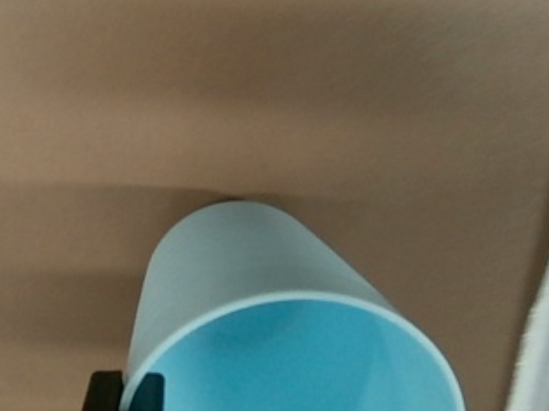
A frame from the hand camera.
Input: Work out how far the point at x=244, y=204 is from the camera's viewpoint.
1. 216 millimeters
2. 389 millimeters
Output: 1. 216 millimeters
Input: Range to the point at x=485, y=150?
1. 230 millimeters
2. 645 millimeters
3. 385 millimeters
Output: 1. 230 millimeters
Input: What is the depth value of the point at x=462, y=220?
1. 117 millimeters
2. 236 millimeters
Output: 2. 236 millimeters
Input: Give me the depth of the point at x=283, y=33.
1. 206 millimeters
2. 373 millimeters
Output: 1. 206 millimeters
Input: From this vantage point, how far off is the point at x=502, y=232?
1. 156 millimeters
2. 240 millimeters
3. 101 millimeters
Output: 2. 240 millimeters
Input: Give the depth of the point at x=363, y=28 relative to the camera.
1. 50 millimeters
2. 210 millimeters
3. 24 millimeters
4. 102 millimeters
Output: 2. 210 millimeters
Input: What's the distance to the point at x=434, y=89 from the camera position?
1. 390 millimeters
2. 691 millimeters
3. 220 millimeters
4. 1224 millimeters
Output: 3. 220 millimeters
